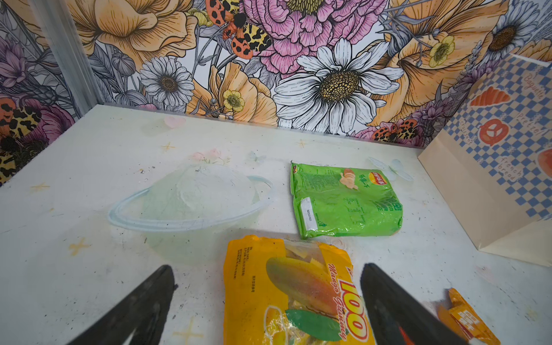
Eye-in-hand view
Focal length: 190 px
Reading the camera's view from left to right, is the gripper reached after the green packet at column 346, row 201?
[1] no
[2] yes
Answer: 1
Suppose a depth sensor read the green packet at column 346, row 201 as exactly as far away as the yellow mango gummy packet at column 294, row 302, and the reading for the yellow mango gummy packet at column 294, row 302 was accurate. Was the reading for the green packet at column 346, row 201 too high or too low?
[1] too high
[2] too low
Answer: 2
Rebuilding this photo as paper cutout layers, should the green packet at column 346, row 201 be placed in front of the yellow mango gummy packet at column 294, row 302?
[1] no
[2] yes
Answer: 1
